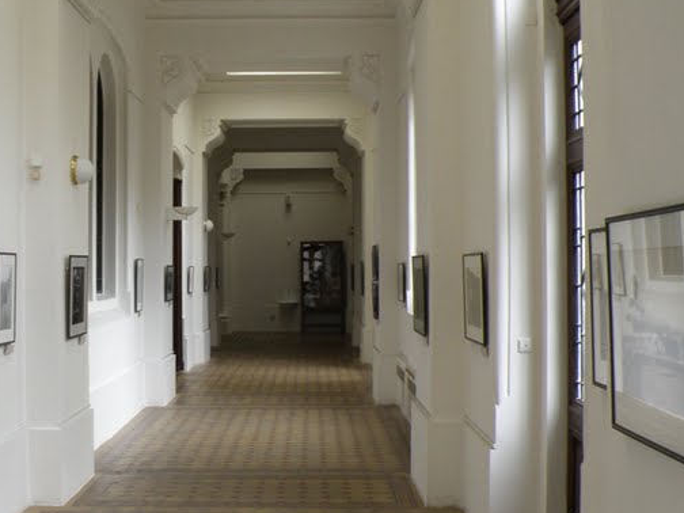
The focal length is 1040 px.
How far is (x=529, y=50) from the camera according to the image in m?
7.26

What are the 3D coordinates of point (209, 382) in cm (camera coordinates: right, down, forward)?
(-233, 220, 1824)

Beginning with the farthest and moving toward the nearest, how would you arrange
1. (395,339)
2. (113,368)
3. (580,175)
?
(395,339)
(113,368)
(580,175)

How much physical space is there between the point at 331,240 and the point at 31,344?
23.6m

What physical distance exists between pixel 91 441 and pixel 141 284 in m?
5.48

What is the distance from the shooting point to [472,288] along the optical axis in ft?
26.3

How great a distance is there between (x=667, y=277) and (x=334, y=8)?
37.9 feet

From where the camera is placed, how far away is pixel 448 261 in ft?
29.1

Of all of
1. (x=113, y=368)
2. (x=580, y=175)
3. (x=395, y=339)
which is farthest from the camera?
(x=395, y=339)

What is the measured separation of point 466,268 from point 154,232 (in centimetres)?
767

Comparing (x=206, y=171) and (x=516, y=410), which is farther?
(x=206, y=171)

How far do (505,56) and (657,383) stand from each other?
4.27 m

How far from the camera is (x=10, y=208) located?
822 centimetres

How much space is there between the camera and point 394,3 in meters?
14.0

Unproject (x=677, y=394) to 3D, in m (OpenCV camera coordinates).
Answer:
(0.98, 0.40, 3.19)

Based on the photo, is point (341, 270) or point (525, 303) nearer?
point (525, 303)

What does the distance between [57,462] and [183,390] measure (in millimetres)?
8414

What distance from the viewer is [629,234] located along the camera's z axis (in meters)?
3.59

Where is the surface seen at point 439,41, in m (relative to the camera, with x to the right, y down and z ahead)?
(0.81, -1.81, 8.83)

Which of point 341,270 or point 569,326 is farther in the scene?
point 341,270

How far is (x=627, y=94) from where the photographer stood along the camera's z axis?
3.73 metres

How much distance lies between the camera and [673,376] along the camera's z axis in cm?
322

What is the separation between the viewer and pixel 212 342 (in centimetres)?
2658
